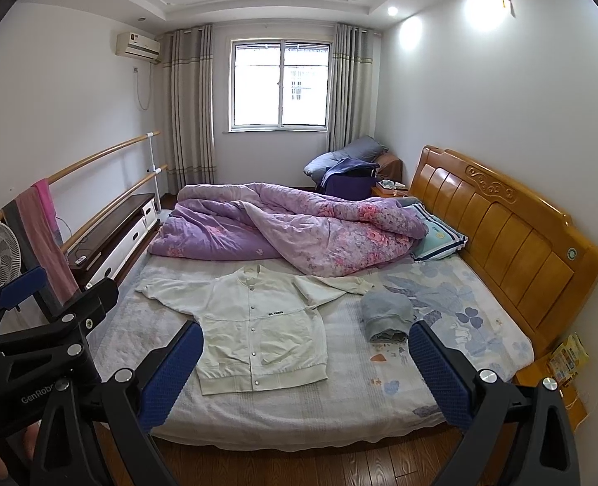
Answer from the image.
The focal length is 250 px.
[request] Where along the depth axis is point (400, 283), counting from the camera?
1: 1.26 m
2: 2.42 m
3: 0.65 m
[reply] 1
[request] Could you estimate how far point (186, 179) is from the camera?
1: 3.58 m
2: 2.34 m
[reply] 1
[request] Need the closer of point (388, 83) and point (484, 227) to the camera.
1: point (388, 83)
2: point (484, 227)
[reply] 2
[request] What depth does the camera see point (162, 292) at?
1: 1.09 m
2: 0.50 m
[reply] 1
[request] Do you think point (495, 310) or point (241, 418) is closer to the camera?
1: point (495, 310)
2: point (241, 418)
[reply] 2
